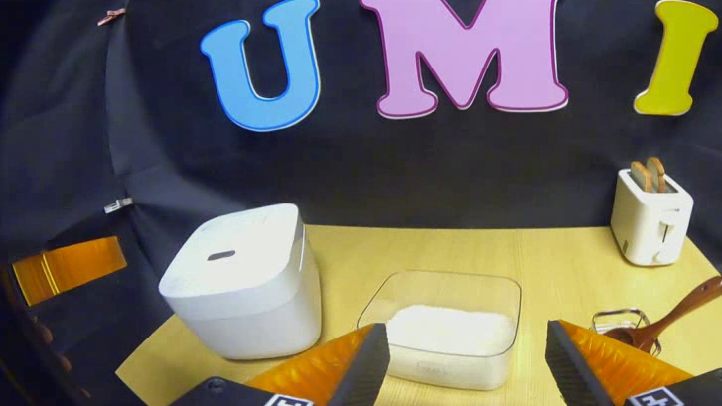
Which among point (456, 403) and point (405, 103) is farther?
point (405, 103)

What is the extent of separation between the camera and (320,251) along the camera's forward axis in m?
0.786

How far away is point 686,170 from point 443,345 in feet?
2.251

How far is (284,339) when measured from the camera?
430 mm

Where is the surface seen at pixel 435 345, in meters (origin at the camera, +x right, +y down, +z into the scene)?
(0.094, 0.235, 0.409)

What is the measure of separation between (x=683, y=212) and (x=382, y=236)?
68.5 centimetres

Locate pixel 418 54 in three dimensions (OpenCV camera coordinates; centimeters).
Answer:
(8.6, -29.8, 50.2)

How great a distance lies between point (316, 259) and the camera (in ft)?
2.456

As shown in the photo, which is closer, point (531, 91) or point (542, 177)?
point (531, 91)

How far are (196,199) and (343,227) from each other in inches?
18.93

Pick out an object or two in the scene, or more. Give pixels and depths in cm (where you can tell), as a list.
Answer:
- chopstick holder [627, 321]
- toaster [651, 216]: 39.3 cm

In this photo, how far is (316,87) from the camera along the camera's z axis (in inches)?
23.96

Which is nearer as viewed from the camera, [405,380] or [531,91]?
[405,380]

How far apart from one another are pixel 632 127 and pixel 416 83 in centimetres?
45.4

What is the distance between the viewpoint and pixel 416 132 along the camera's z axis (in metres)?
0.608

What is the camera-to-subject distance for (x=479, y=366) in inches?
11.83

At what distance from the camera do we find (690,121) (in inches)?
14.98

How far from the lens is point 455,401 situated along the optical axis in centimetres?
33.4
